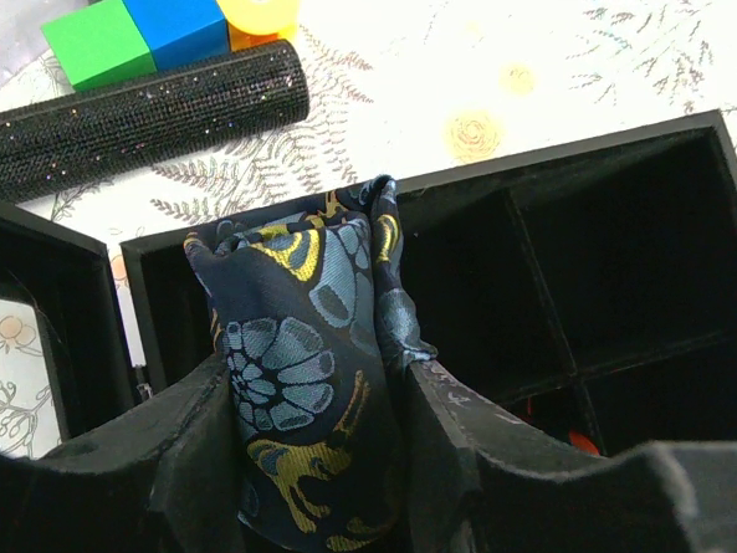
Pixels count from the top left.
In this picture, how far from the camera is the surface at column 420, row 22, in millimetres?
296 mm
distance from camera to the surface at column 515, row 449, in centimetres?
7.6 cm
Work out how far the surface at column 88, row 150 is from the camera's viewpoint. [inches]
8.9 in
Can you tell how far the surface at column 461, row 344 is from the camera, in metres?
0.271 m
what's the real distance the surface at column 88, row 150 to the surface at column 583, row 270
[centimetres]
24.9 cm
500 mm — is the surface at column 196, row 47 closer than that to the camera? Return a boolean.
true
